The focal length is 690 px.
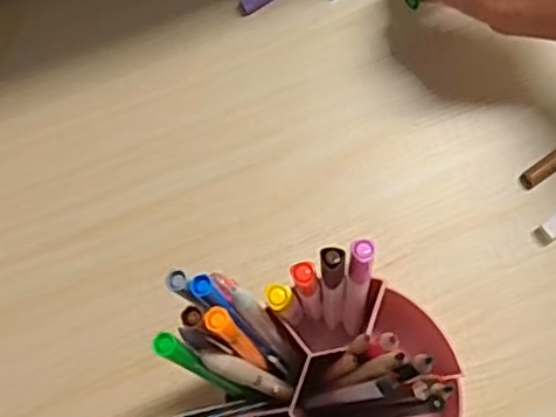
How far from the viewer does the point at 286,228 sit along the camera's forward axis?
48.1cm

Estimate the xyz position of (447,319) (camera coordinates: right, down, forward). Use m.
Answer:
(0.111, 0.072, 0.450)

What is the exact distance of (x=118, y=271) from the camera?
0.488 meters

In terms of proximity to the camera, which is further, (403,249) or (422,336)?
(403,249)

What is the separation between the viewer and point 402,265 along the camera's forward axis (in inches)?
18.12

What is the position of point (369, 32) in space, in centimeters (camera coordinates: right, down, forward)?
(6.6, -12.8, 49.3)

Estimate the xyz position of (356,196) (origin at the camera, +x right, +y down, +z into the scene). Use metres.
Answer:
(0.054, -0.008, 0.474)

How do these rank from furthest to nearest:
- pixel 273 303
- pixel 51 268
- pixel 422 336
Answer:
pixel 51 268 → pixel 422 336 → pixel 273 303

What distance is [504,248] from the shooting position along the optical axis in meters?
0.456

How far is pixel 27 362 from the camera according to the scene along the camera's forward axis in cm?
46.9

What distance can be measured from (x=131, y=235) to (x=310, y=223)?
12.5 centimetres

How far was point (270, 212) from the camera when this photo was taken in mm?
485

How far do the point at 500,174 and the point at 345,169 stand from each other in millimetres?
106

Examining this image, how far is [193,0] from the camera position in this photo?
0.516 metres

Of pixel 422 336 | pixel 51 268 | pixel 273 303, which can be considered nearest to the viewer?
pixel 273 303

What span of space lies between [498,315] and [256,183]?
185 mm

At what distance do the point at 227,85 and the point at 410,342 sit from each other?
23.0 centimetres

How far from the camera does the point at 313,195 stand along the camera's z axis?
481 mm

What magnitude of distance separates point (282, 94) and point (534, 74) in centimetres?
17.8

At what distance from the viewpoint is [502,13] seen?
0.401 meters

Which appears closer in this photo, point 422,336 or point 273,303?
point 273,303

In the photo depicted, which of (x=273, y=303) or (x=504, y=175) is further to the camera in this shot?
(x=504, y=175)

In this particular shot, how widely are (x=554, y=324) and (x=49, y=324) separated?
333 millimetres
